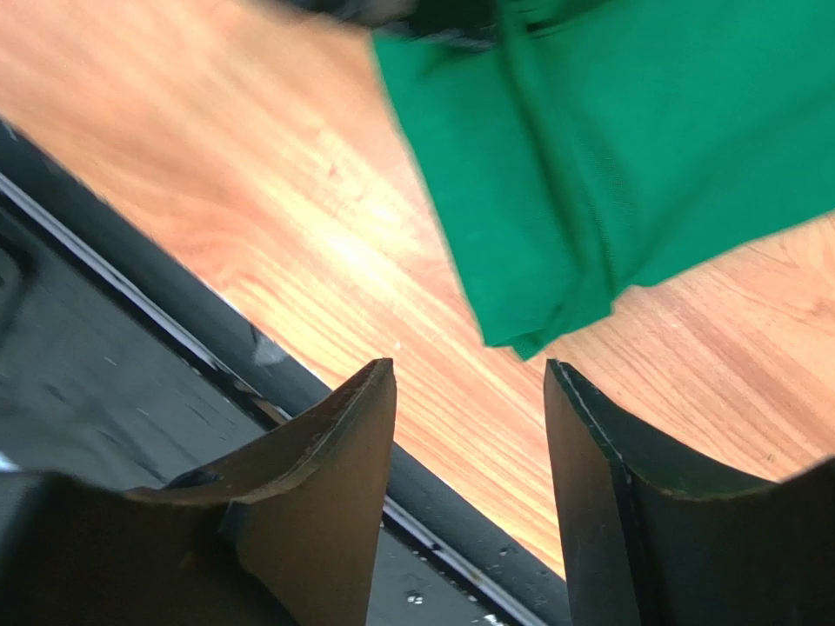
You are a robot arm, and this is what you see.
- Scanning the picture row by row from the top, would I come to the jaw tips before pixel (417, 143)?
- No.
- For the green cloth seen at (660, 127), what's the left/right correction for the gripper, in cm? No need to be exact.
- 7 cm right.
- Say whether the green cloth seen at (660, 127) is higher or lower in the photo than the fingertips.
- Higher.
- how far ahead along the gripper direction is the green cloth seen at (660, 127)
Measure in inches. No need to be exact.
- 4 in.
